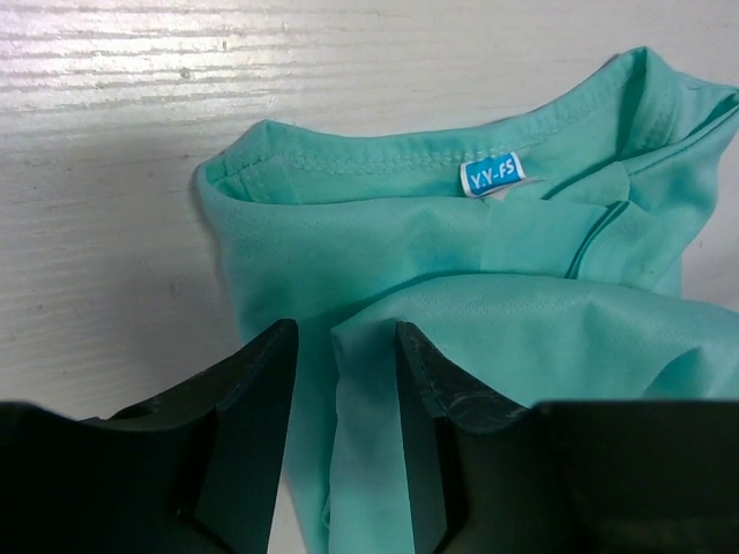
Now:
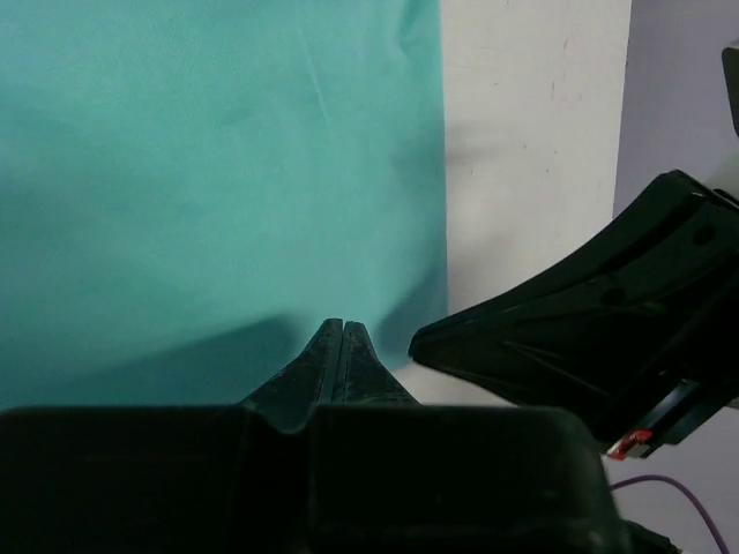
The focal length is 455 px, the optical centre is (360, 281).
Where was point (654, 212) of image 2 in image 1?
moved
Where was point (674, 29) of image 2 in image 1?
out of view
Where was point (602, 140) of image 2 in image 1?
out of view
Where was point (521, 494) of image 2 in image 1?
on the gripper
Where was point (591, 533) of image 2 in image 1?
on the gripper
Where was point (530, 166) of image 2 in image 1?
out of view
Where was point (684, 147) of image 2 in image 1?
out of view
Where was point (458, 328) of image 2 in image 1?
moved
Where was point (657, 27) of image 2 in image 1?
out of view
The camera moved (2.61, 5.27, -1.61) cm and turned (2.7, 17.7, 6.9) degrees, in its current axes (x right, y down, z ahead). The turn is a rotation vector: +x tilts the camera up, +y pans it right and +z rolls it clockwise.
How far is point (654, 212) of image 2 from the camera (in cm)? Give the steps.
Same point in image 1: it moved, so can't triangulate
Depth by eye ~ 16.8 cm
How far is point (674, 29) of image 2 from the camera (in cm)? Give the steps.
Same point in image 1: out of view, so can't triangulate
Depth by eye ~ 53.2 cm
